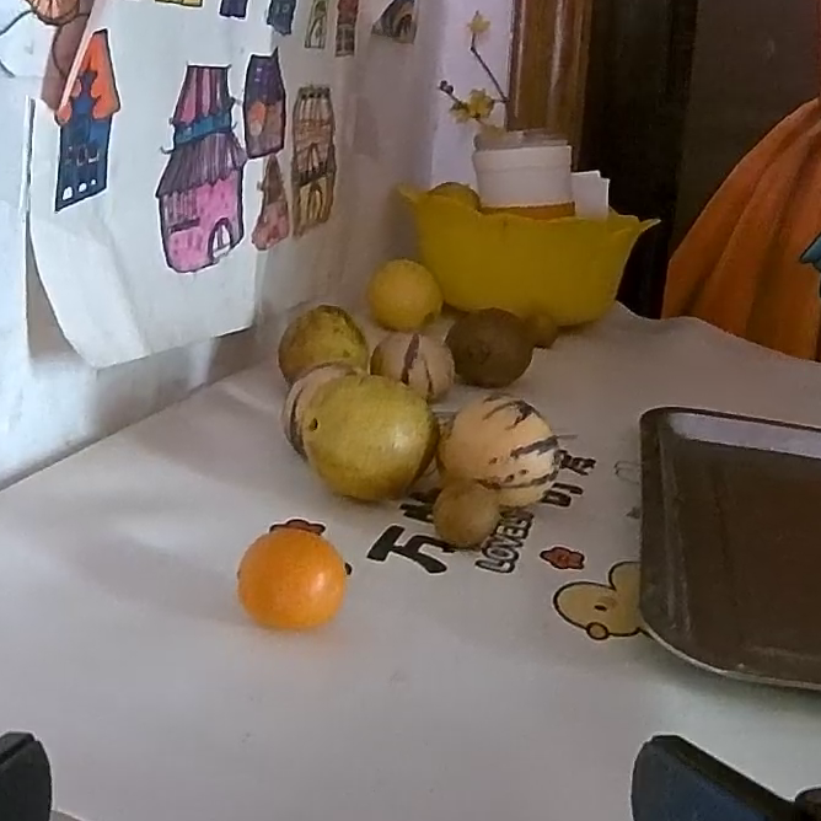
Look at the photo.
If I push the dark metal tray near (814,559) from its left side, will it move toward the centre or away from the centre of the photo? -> Away from the centre.
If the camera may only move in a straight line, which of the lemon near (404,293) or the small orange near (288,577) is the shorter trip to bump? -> The small orange.
